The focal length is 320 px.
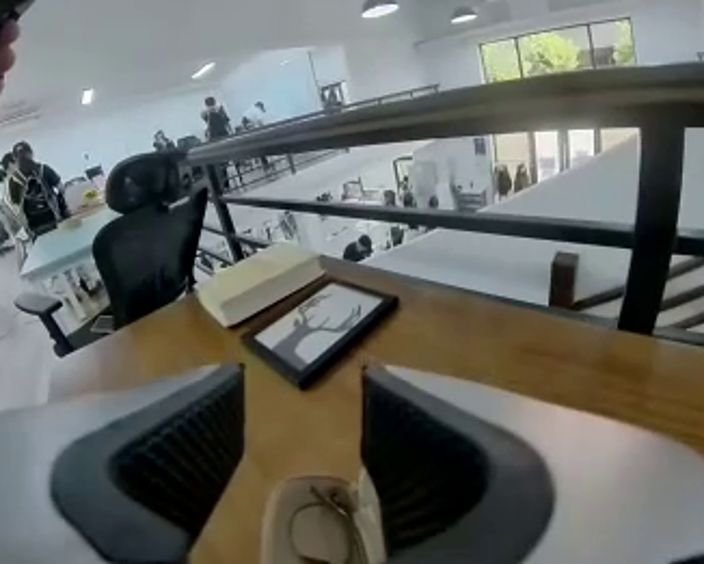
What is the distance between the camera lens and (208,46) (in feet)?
11.647

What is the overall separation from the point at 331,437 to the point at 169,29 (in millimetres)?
5081

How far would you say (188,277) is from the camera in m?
1.151

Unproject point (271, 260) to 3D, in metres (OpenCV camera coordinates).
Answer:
(-0.159, -0.039, 0.633)

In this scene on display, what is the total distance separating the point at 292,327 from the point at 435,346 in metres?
0.207

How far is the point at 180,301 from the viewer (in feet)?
2.138

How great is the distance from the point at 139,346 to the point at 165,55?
4.733 meters

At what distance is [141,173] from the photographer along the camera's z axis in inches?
27.63

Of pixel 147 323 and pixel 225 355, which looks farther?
pixel 147 323

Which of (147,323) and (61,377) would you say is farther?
(147,323)

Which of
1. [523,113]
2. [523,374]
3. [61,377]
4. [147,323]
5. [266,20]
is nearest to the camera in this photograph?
[523,374]

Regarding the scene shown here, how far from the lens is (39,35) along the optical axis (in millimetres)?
2190

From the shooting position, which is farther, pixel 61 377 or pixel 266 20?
pixel 266 20

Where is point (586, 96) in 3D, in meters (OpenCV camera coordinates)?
(0.309, -0.217, 0.335)

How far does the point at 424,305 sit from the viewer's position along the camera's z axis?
19.29 inches

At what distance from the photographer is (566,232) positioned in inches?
18.84

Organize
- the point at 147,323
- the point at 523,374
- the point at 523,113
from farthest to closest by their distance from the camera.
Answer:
the point at 147,323 → the point at 523,113 → the point at 523,374

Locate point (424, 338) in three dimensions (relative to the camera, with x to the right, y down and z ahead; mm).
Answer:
(93, 73, 434)

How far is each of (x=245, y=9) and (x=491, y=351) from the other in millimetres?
5316

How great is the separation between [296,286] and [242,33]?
4.959m

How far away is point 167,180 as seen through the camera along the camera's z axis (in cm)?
77.6

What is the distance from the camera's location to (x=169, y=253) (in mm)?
942

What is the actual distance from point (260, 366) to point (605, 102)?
22.28 inches
